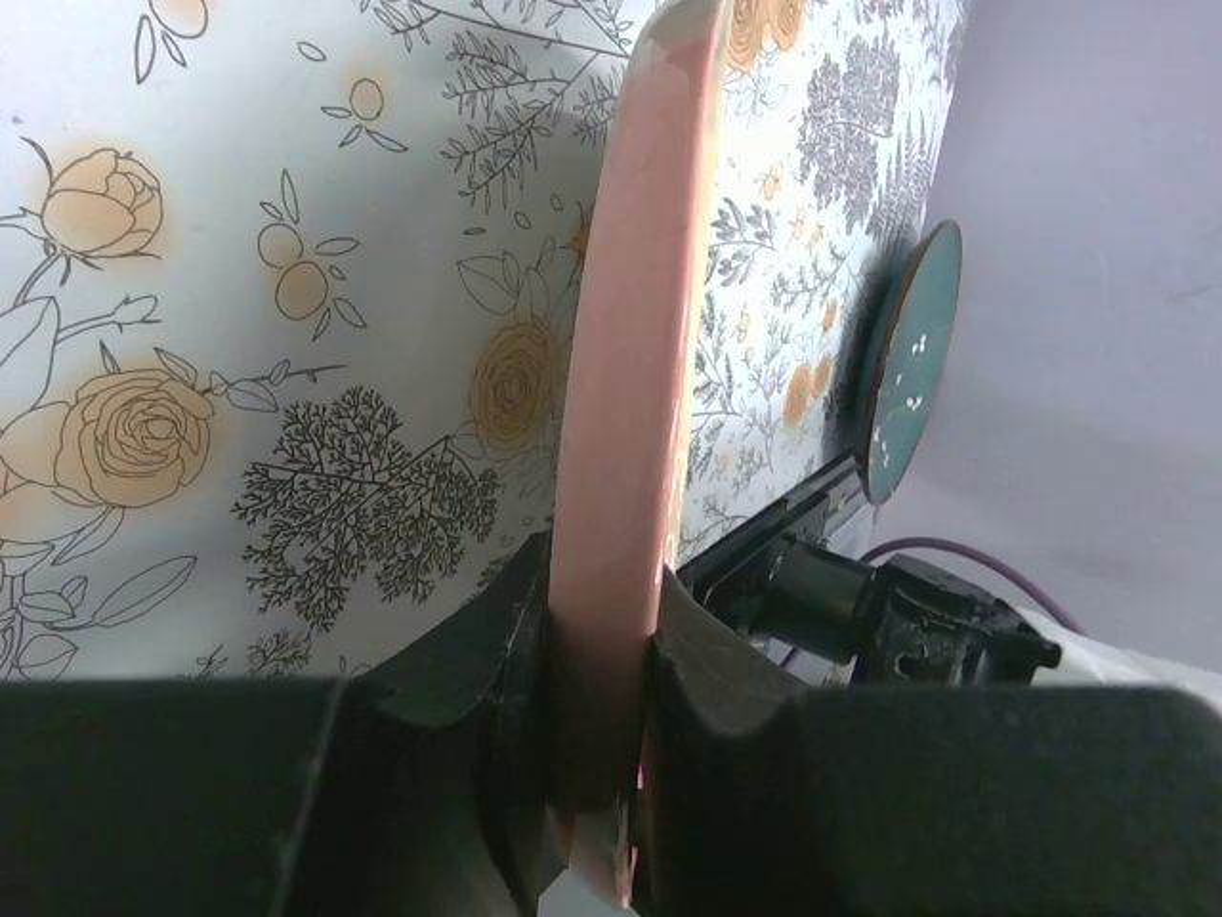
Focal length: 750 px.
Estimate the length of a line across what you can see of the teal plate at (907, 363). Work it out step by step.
Physical size ≈ 19.3 cm
Edges: (865, 487), (947, 223)
Apparent size = √((947 − 865)² + (487 − 223)²) = 276 px
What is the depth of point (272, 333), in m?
0.15
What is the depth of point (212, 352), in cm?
14.1
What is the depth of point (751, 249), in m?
0.33
